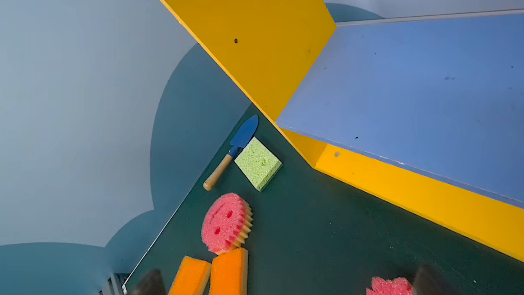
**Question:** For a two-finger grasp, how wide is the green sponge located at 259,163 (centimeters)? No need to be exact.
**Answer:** roughly 7 centimeters

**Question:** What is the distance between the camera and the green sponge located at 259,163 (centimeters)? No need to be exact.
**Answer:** roughly 61 centimeters

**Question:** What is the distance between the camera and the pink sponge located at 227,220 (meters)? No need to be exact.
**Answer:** roughly 0.55 meters

